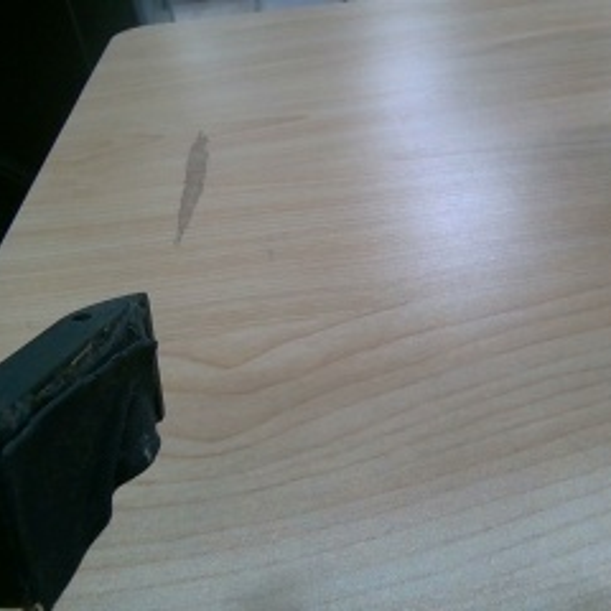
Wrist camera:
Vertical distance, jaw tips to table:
3.9 cm
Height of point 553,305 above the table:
0.0 cm
